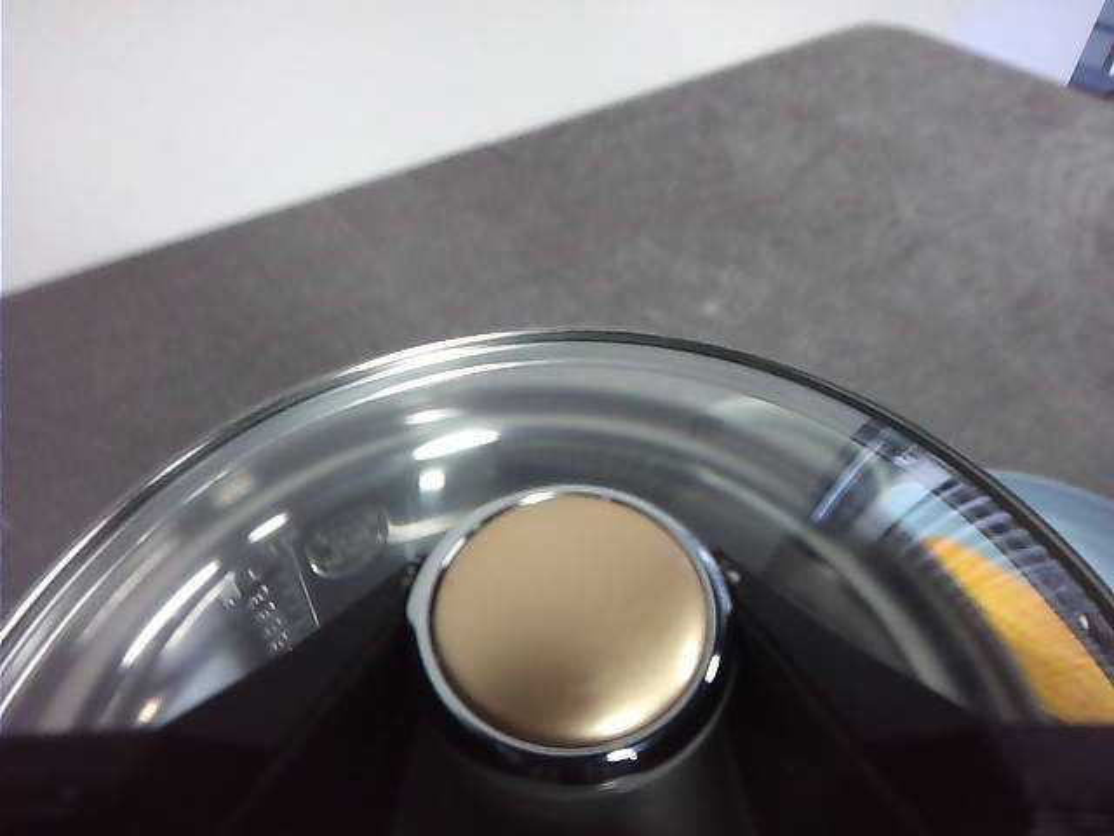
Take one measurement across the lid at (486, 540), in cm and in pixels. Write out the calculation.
Physical size ≈ 19.2 cm
Edge pixels: (80, 540), (1060, 540)
Size in pixels = 1060 − 80 = 980 px
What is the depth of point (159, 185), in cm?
55.6
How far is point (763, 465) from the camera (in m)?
0.176
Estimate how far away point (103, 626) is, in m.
0.150
